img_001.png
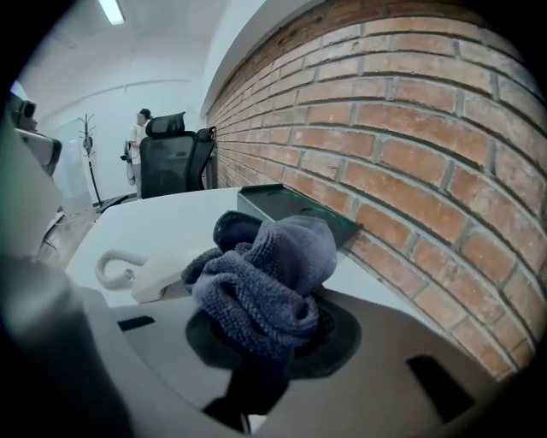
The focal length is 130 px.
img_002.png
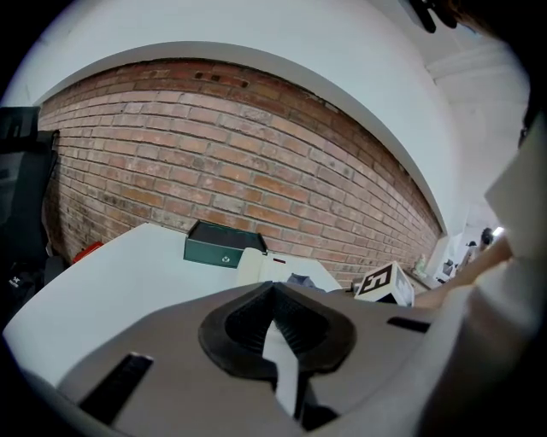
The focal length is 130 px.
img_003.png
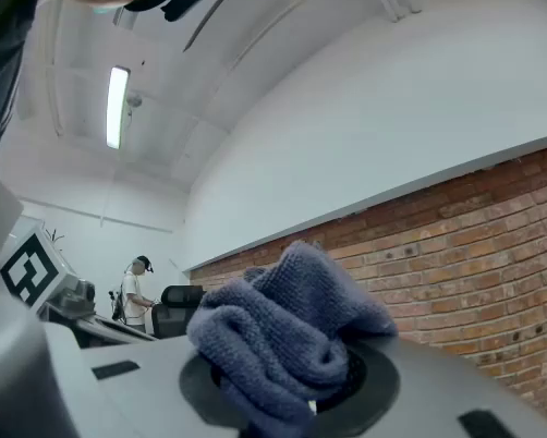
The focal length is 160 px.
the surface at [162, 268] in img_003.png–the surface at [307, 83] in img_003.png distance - 3245mm.
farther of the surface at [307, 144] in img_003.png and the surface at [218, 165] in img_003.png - The surface at [218, 165] in img_003.png.
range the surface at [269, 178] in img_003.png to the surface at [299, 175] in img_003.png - 286mm.
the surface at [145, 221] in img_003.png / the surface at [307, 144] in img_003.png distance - 3085mm.
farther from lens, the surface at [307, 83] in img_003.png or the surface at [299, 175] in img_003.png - The surface at [307, 83] in img_003.png.
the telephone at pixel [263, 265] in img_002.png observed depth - 332mm.
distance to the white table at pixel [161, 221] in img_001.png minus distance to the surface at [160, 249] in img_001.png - 68mm.
